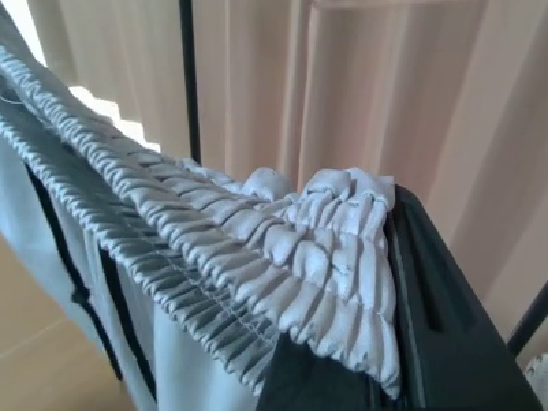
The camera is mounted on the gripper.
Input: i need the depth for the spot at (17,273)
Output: Its depth is about 46.9 inches.
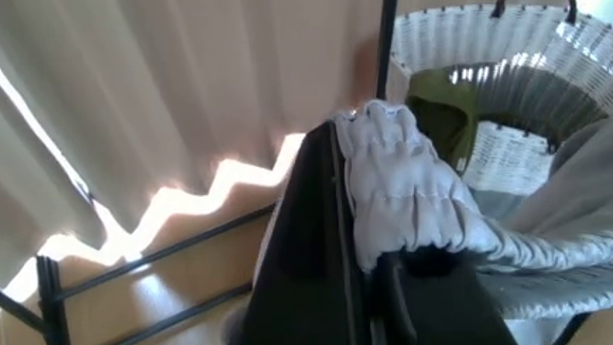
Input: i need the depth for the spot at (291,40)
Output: Its depth is about 36.8 inches.
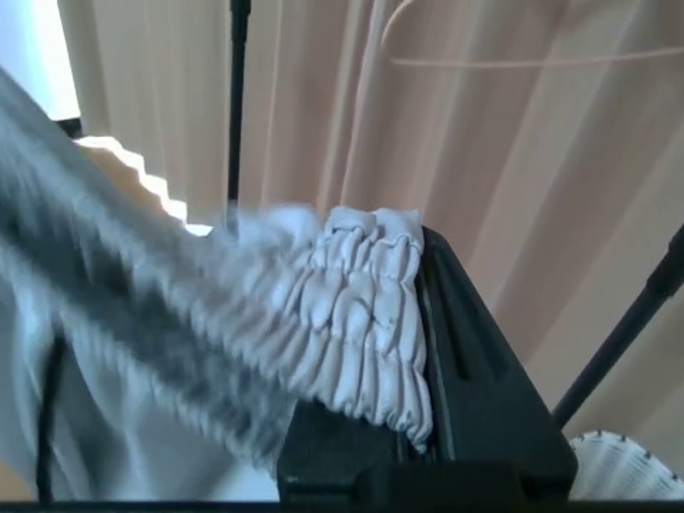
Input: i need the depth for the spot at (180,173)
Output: Its depth is about 51.2 inches.
